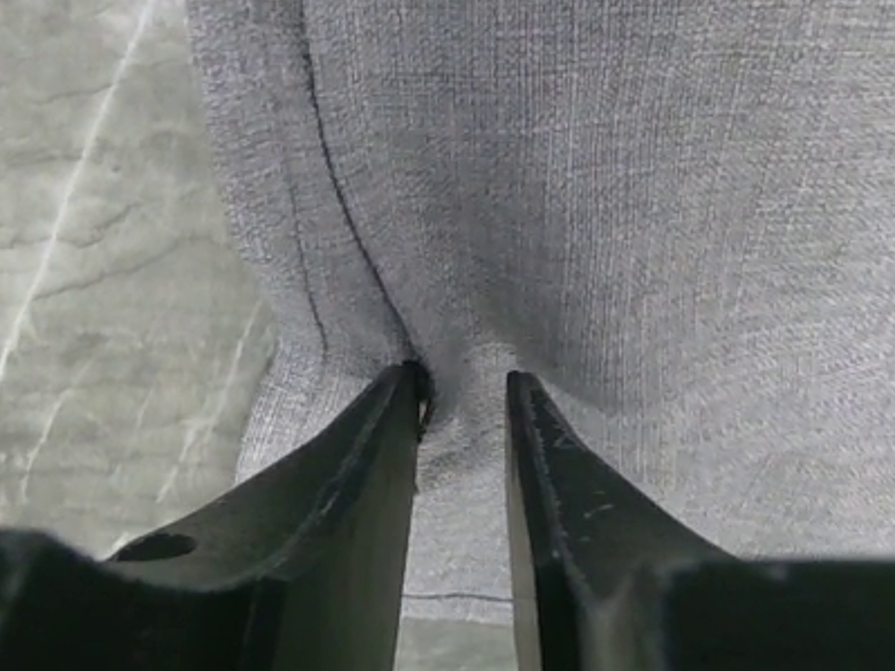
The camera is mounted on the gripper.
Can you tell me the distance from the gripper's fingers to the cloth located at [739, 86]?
The cloth located at [739, 86] is 6.6 cm away.

